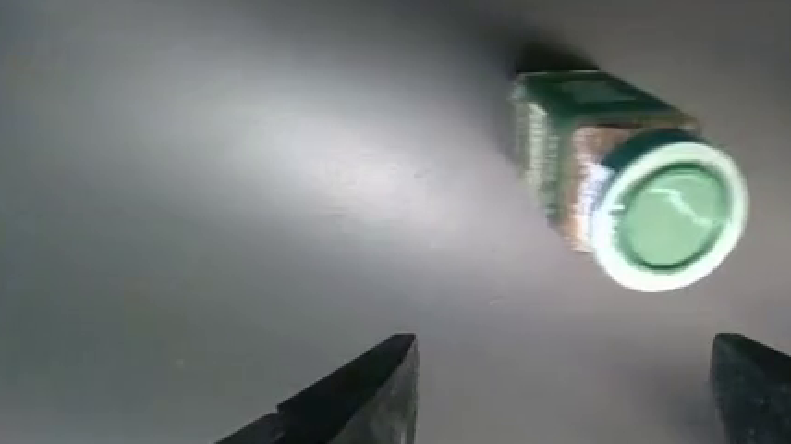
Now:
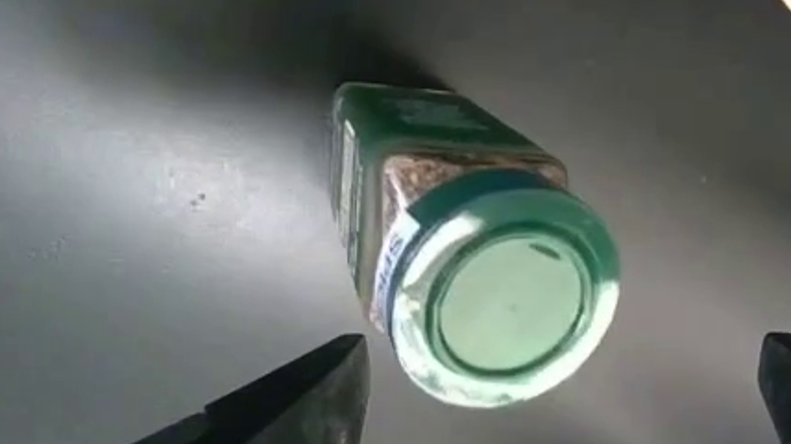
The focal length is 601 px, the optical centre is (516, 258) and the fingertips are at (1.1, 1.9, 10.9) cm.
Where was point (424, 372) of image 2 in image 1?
[617, 270]
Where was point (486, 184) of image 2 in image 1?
[646, 143]
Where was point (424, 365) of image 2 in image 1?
[617, 266]
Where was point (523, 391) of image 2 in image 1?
[681, 281]
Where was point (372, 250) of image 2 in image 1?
[569, 195]
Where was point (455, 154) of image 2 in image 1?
[623, 122]
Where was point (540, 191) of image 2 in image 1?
[682, 143]
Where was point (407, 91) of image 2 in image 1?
[566, 74]
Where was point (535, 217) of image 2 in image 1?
[680, 161]
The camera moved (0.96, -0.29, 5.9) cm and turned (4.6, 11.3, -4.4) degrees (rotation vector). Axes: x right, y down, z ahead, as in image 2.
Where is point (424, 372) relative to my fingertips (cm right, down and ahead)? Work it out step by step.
Match in image 1: (617, 270)
Lens distortion: small
With the camera's turn undone = (617, 270) rotated by (-4.6, -11.3, 4.4) degrees = (495, 321)
Parallax in x = 495 − 424 = 71 px
Pixels from centre = 495 − 516 = -21 px
Depth = (focal length × move right − pixels from centre × move ahead) / parallax = (601 × 0.96 − (-21) × 5.9) / 71 = (576.96 − (-123.9)) / 71 = 700.86 / 71 = 9.9 cm
Right of the camera = (x − centre x) × depth / focal length = (424 − 516) × 9.9 / 601 = -1.5 cm
Down from the camera = (y − centre y) × depth / focal length = (372 − 258) × 9.9 / 601 = 1.9 cm
Offset = (right, down, depth) − fingertips = (-1.5, 1.9, 9.9) − (1.1, 1.9, 10.9) = (-2.6, 0.0, -1.0) cm
Between the fingers? maybe
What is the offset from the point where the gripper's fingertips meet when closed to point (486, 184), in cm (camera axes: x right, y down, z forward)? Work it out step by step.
Match in image 1: (646, 143)
Lens distortion: small
With the camera's turn undone = (646, 143) rotated by (-4.6, -11.3, 4.4) degrees = (531, 200)
Parallax in x = 531 − 486 = 45 px
Pixels from centre = 531 − 516 = 15 px
Depth = (focal length × move right − pixels from centre × move ahead) / parallax = (601 × 0.96 − 15 × 5.9) / 45 = (576.96 − 88.5) / 45 = 488.46 / 45 = 10.9 cm
Right of the camera = (x − centre x) × depth / focal length = (486 − 516) × 10.9 / 601 = -0.5 cm
Down from the camera = (y − centre y) × depth / focal length = (184 − 258) × 10.9 / 601 = -1.3 cm
Offset = (right, down, depth) − fingertips = (-0.5, -1.3, 10.9) − (1.1, 1.9, 10.9) = (-1.6, -3.2, 0.0) cm
Between the fingers? no
